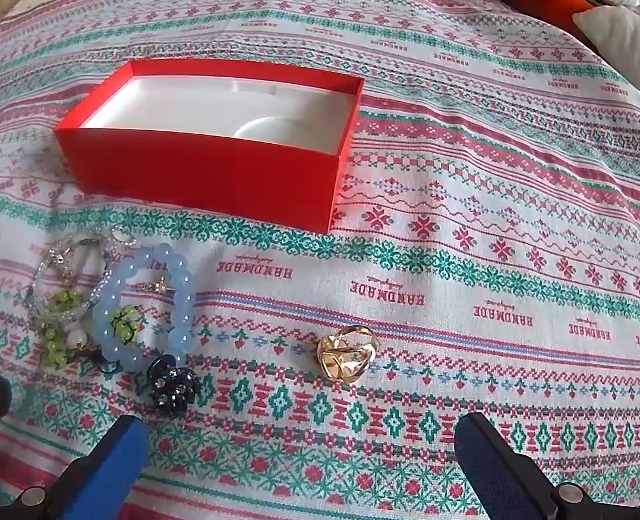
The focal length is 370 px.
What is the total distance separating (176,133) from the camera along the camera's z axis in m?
0.17

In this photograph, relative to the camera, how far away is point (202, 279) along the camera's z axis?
18.8 centimetres

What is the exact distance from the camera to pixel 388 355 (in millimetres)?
175

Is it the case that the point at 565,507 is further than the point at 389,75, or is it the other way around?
the point at 389,75

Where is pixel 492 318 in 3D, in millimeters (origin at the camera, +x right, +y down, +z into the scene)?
(98, 30, 189)

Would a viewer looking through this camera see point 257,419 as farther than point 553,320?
No

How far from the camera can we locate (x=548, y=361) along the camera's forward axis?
7.02 inches

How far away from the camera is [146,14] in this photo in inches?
14.32

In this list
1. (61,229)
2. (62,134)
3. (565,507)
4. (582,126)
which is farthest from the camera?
(582,126)

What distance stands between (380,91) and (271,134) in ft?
0.45

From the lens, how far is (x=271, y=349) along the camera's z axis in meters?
0.17

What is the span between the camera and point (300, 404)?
0.505 ft

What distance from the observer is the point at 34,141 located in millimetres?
229

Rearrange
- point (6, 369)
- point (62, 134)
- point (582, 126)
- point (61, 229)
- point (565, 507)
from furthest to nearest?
point (582, 126), point (61, 229), point (62, 134), point (6, 369), point (565, 507)

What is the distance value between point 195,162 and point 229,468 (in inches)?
5.88

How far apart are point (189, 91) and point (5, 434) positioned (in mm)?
242

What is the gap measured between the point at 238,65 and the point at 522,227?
0.738ft

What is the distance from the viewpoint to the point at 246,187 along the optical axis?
19.1 centimetres

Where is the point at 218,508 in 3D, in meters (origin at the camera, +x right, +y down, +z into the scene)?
(-0.040, 0.097, 0.116)

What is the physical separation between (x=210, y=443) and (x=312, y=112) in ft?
0.63

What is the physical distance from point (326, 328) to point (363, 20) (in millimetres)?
374

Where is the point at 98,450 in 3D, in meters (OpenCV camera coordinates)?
(-0.057, 0.047, 0.071)
